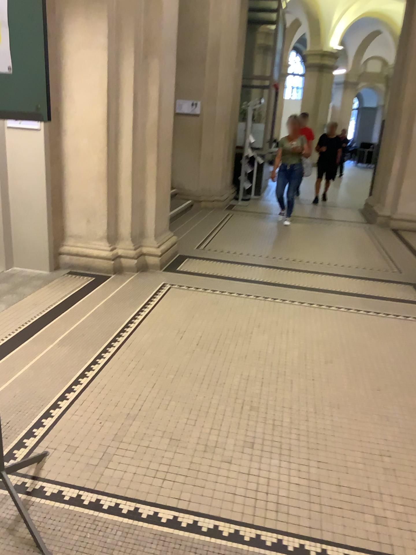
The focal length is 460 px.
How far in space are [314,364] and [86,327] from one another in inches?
63.1

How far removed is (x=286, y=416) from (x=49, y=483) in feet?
3.96

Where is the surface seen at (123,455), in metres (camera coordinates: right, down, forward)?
(-0.38, 0.83, 2.08)

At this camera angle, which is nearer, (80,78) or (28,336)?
(28,336)

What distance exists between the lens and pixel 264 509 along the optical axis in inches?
72.6

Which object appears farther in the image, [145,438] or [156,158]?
[156,158]

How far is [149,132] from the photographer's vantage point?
14.6ft

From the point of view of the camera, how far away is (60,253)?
14.8ft

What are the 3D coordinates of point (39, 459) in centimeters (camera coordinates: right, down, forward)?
(-73, 82, 200)

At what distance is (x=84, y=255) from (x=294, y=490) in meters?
3.18

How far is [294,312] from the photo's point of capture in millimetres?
3891

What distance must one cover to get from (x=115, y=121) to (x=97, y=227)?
1012 millimetres

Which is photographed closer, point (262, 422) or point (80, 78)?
point (262, 422)

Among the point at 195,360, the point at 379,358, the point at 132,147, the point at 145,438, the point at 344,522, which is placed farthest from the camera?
the point at 132,147

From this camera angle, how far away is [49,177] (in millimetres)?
4246

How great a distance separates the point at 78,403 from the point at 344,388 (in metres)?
1.54

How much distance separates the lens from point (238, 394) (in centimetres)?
262

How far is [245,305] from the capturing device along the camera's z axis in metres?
3.96

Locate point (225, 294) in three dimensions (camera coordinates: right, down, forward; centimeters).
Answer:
(16, 21, 418)

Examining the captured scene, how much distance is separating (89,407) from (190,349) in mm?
903

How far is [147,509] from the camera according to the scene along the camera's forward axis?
5.89 ft

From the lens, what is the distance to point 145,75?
14.1 feet

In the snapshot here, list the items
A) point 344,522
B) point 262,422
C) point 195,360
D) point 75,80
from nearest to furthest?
1. point 344,522
2. point 262,422
3. point 195,360
4. point 75,80
